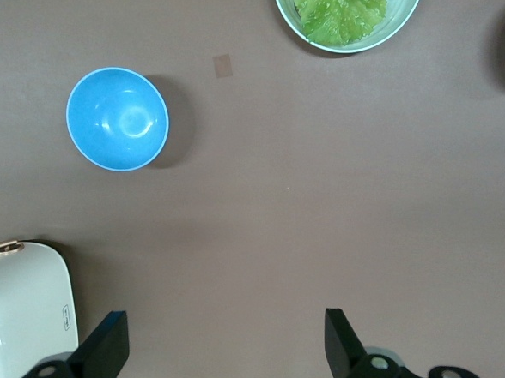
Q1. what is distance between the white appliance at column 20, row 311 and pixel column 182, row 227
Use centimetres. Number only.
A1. 23.5

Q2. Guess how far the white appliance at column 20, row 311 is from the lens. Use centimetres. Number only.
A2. 41.7

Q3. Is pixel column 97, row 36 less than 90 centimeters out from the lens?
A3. Yes

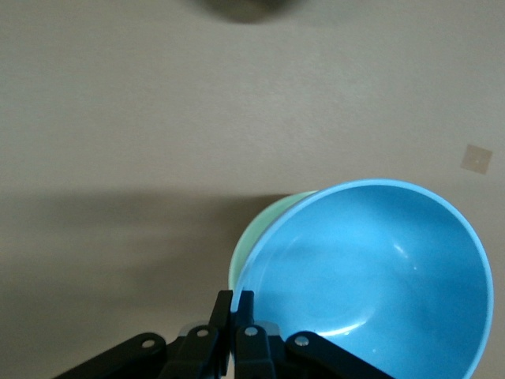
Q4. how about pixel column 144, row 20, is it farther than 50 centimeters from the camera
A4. No

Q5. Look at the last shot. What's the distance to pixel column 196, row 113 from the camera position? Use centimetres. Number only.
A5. 25.6

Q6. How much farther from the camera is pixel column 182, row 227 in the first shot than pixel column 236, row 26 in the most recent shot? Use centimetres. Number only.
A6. 27.2

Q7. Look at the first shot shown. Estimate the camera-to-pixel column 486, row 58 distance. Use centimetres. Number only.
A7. 46.9

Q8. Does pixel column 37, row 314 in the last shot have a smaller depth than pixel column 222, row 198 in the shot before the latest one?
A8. Yes

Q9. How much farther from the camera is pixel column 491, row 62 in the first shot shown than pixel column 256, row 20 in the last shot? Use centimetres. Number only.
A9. 21.9

